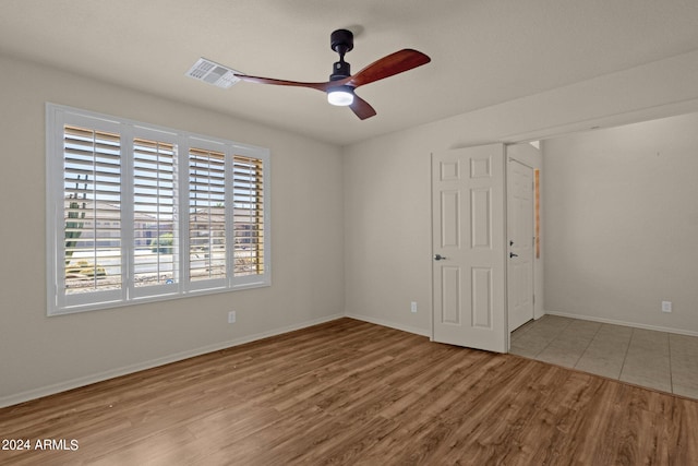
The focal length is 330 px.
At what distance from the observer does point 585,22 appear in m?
2.22

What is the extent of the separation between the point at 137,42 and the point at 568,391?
4.29 metres

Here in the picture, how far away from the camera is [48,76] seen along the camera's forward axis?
280cm

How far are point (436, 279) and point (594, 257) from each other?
8.75 ft

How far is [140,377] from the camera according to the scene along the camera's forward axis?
3074mm

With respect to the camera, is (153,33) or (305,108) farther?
(305,108)

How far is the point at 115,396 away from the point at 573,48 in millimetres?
4521

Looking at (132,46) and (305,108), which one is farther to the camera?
(305,108)

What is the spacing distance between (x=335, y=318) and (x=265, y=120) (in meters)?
3.02

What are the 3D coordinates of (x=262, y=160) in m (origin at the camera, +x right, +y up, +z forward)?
(-1.11, 0.92, 4.27)

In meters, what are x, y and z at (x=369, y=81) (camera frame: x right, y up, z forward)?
(0.13, 1.00, 2.20)

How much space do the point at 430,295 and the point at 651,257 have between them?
303cm

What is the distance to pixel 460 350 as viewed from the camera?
12.2ft

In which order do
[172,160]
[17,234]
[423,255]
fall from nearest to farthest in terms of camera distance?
[17,234], [172,160], [423,255]

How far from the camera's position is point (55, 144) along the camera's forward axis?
281cm

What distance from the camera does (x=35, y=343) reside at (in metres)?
2.70

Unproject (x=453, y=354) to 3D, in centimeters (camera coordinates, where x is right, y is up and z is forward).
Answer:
(113, -131, 361)

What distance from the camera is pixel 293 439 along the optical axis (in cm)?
212

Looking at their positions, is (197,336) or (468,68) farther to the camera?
(197,336)

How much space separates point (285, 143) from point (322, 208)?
1.09 meters

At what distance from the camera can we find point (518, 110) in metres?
3.50

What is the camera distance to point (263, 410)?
2.47m

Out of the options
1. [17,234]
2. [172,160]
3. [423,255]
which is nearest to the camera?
[17,234]
